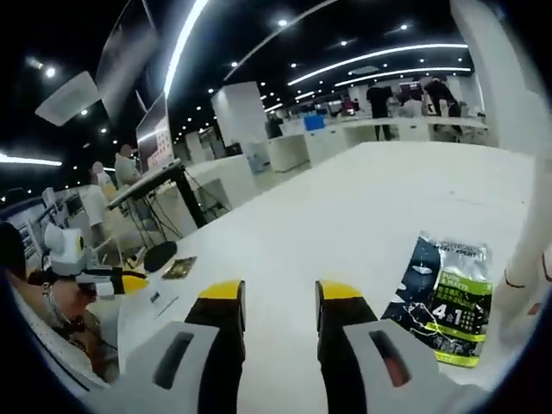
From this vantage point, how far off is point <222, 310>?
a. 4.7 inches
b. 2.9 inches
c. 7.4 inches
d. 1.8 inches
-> b. 2.9 inches
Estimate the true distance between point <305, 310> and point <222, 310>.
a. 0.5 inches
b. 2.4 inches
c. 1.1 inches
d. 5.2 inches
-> d. 5.2 inches
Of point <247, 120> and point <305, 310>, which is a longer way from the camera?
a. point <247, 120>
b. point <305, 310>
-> a. point <247, 120>
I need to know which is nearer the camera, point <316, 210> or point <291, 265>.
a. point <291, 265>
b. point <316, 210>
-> a. point <291, 265>
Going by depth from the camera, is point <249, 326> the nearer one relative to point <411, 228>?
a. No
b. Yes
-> b. Yes
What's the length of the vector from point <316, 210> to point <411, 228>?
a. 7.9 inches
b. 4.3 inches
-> a. 7.9 inches
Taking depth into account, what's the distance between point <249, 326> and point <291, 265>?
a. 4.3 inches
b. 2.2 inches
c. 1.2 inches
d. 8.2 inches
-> a. 4.3 inches
